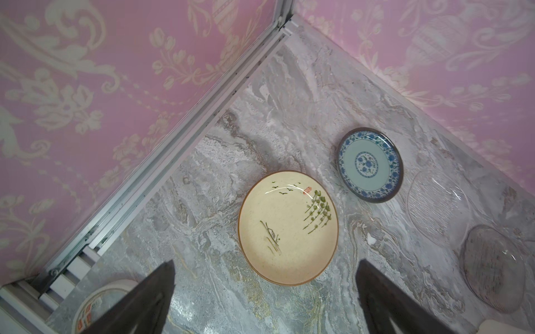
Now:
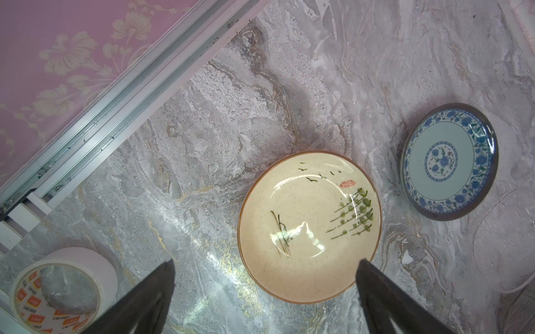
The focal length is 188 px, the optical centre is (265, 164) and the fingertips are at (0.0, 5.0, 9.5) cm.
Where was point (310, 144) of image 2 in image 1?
[277, 171]
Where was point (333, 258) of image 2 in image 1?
[313, 248]
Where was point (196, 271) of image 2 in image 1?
[212, 283]
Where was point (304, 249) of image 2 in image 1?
[290, 246]
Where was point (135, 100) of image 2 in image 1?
[160, 167]
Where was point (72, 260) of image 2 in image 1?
[113, 284]
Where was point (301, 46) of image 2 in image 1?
[258, 117]
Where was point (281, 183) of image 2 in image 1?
[262, 198]
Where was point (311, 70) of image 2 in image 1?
[267, 128]
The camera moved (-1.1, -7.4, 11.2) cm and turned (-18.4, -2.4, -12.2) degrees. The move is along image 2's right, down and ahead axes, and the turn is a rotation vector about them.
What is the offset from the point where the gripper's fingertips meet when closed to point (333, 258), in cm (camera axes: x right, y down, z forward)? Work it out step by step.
In image 1: (313, 248)
Lens distortion: small
Without the rotation = (313, 248) rotated by (18.4, 2.4, 12.2) degrees = (305, 192)
Shift in y = 192 - 258 = -66 px
Pixels from centre = 192 - 164 = 28 px
Depth = (focal length * move down - pixels from centre * move ahead) / shift = (188 * (-7.4) - 28 * 11.2) / (-66) = (-1391.2 - 313.6) / (-66) = -1704.8 / (-66) = 25.8 cm
Right of the camera ~ 9.3 cm
Down from the camera ~ 12.1 cm
From the fingertips = (right, down, depth) - fingertips = (9.3, 12.1, 25.8) - (0.0, 5.0, 9.5) = (9.3, 7.1, 16.3) cm
Between the fingers? no
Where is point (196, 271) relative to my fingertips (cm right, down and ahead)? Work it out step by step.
In image 1: (212, 283)
Lens distortion: small
Without the rotation = (212, 283) rotated by (18.4, 2.4, 12.2) degrees = (211, 200)
Shift in y = 200 - 271 = -71 px
Pixels from centre = 200 - 164 = 36 px
Depth = (focal length * move down - pixels from centre * move ahead) / shift = (188 * (-7.4) - 36 * 11.2) / (-71) = (-1391.2 - 403.2) / (-71) = -1794.4 / (-71) = 25.3 cm
Right of the camera ~ -9.3 cm
Down from the camera ~ 13.6 cm
From the fingertips = (right, down, depth) - fingertips = (-9.3, 13.6, 25.3) - (0.0, 5.0, 9.5) = (-9.3, 8.6, 15.8) cm
Between the fingers? no
